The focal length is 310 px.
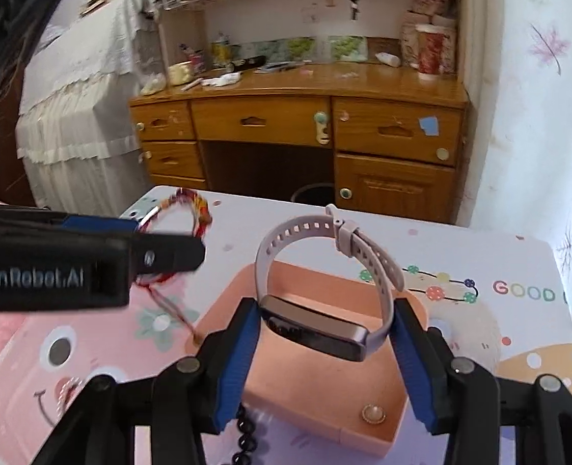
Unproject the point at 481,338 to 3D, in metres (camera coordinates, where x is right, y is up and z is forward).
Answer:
(0.182, -0.104, 0.241)

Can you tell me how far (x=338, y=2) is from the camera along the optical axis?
0.990 meters

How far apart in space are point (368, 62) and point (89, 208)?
5.198ft

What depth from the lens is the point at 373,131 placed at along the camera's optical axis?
2.463 ft

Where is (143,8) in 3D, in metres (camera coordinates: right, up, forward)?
(-0.649, 0.936, 0.979)

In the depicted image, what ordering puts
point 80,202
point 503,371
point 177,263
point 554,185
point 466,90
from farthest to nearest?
1. point 80,202
2. point 466,90
3. point 554,185
4. point 503,371
5. point 177,263

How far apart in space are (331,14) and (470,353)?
128.4cm

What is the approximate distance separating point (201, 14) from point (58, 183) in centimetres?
121.2

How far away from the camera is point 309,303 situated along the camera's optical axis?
1.020 ft

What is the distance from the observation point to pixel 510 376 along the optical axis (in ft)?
0.664

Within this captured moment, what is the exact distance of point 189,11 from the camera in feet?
3.746

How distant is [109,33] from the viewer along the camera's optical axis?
3.259ft

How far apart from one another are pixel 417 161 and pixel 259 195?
808 millimetres

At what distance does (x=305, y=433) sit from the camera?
20.9 centimetres

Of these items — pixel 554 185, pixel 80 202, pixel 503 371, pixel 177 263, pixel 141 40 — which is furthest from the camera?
pixel 80 202

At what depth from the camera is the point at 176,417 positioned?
5.9 centimetres

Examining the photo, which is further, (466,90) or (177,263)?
(466,90)

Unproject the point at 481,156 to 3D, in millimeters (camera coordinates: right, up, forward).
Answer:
(320, 126, 430)

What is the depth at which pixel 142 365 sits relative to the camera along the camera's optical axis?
27.2 centimetres

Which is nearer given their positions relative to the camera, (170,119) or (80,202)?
(170,119)

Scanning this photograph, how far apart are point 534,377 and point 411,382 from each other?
0.232 m

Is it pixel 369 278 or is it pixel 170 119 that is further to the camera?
pixel 170 119

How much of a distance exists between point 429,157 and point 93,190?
153.1cm
